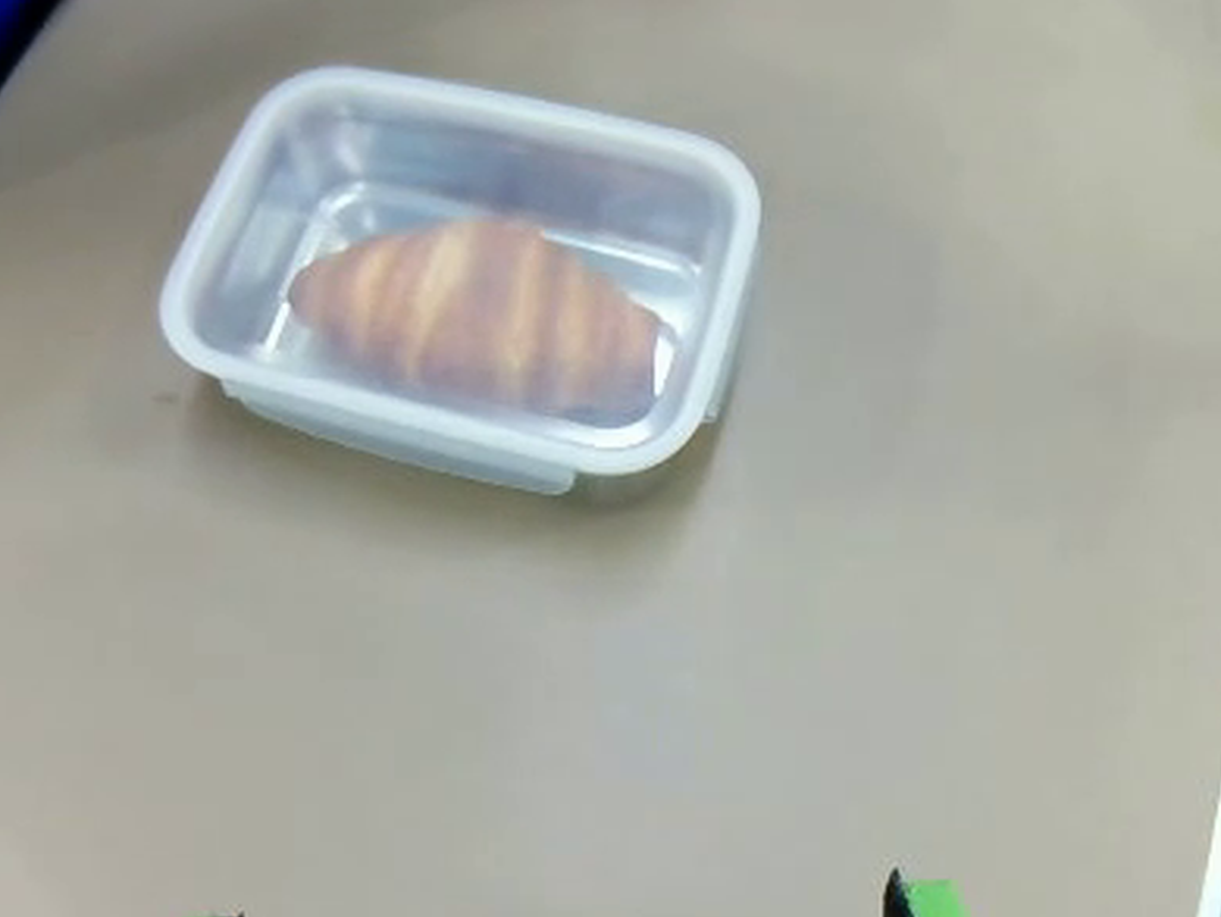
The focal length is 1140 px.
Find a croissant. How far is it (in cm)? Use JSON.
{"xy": [477, 311], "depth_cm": 39.1}
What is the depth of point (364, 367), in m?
0.410
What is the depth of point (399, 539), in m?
0.408
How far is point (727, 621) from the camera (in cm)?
39.5
